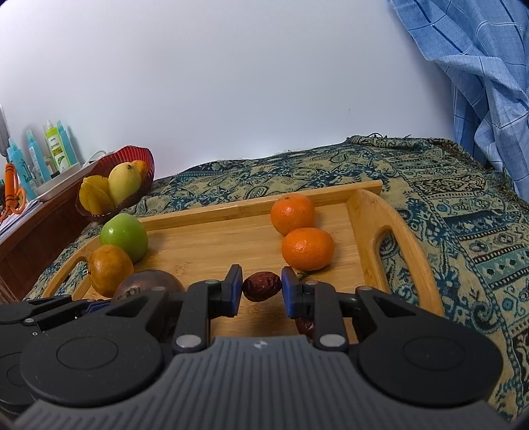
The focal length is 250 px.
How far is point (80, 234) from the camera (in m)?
0.470
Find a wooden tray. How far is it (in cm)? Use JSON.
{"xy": [197, 244], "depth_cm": 25.9}
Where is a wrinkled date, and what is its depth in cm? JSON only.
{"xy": [261, 285], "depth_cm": 12.7}
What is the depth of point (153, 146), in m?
0.664
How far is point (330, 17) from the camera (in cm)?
42.6
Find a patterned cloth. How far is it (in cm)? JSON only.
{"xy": [467, 220], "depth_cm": 18.9}
